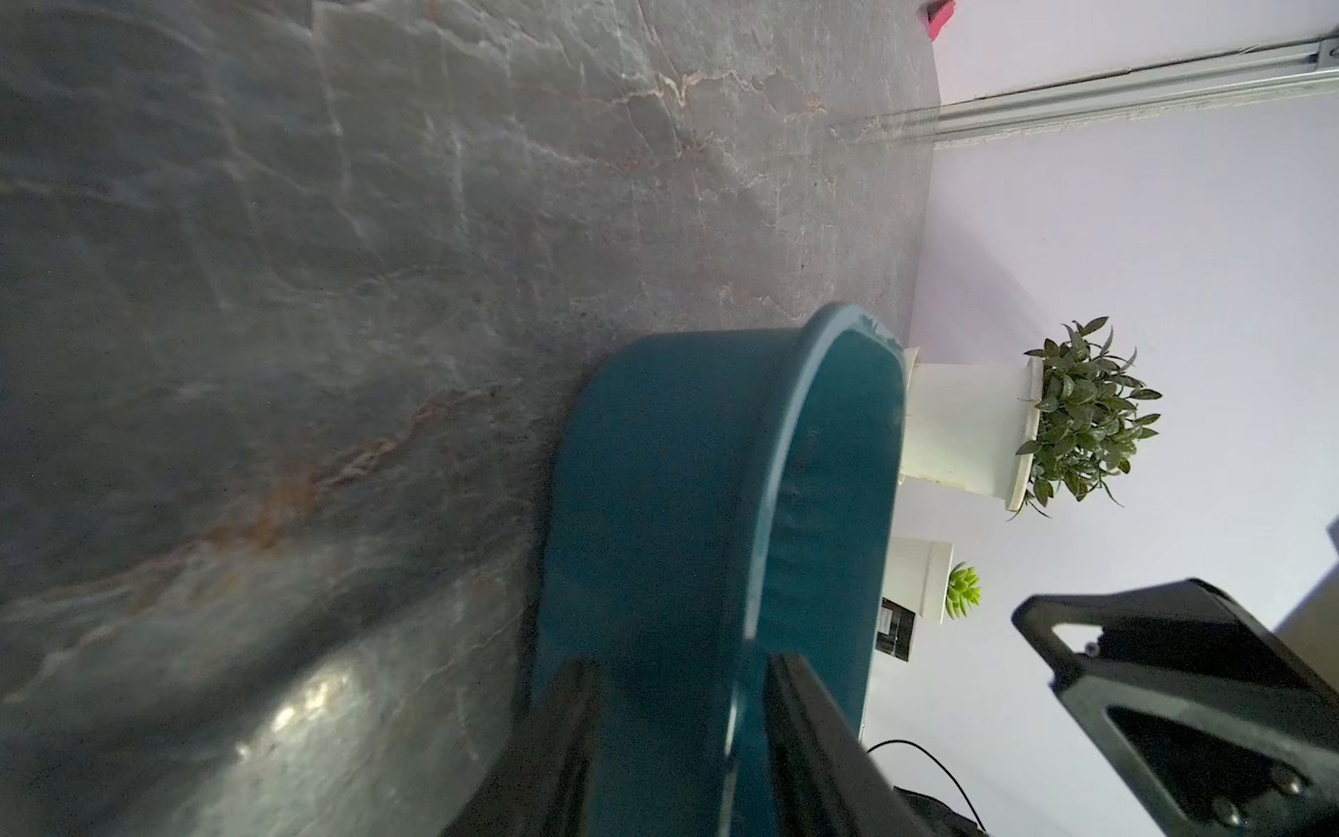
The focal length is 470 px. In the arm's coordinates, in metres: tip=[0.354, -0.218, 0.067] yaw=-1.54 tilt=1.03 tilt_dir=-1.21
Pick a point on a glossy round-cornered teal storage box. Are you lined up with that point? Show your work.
Glossy round-cornered teal storage box: at (732, 451)
Where the gripper would land, going straight down: (673, 679)
Error right in the image ≈ 0.014 m
Error up in the image ≈ 0.043 m
Image right, in the arm's axes = (cos(yaw), sin(yaw)) = (cos(-1.54), sin(-1.54)) = (0.031, -1.000)
Image up, in the arm's axes = (-sin(yaw), cos(yaw)) = (1.000, 0.031)
Move = error right × image right + error up × image up = 0.014 × (0.031, -1.000) + 0.043 × (1.000, 0.031) = (0.043, -0.013) m
New position = tip + move = (0.354, -0.218) + (0.043, -0.013) = (0.397, -0.231) m
Length of the move = √(0.043² + (-0.013)²) = 0.045 m
Lined up (within 0.02 m)? 0.045 ≥ 0.02, so no
